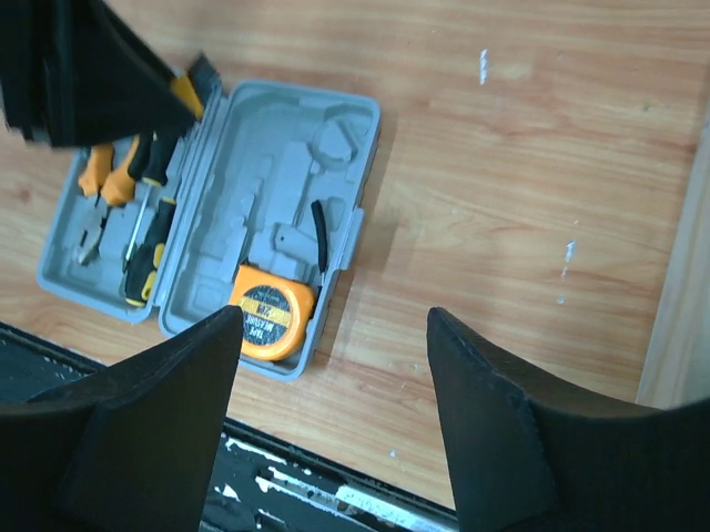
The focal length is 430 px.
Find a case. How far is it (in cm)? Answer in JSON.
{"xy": [272, 149], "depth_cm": 32.7}
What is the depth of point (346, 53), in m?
0.333
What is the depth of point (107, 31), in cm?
20.7
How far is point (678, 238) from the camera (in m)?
0.256
